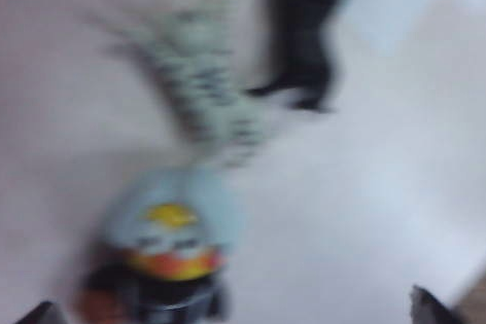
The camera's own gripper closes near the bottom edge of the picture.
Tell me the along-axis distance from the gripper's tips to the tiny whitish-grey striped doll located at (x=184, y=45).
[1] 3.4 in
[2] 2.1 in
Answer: 1
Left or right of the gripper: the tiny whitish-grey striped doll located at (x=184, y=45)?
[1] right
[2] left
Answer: 2
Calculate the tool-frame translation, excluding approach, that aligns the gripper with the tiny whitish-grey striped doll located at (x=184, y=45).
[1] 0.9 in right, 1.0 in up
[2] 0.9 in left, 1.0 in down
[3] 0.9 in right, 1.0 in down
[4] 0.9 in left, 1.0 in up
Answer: 4
